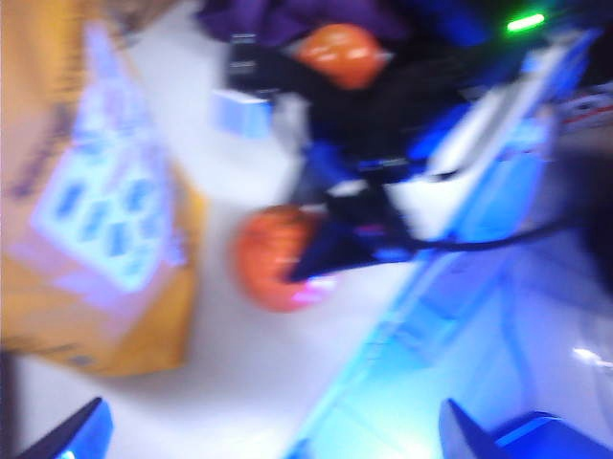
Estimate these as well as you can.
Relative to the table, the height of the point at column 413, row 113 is 14.5 centimeters.
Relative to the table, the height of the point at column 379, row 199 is 13.1 centimeters.
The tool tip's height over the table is 21.9 centimeters.
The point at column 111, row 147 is 17.3 centimeters above the table.
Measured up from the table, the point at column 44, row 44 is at 22.3 centimeters.
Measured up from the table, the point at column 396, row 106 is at 14.8 centimeters.
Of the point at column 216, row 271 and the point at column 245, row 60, the point at column 245, row 60 is higher.
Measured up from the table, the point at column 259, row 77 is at 17.1 centimeters.
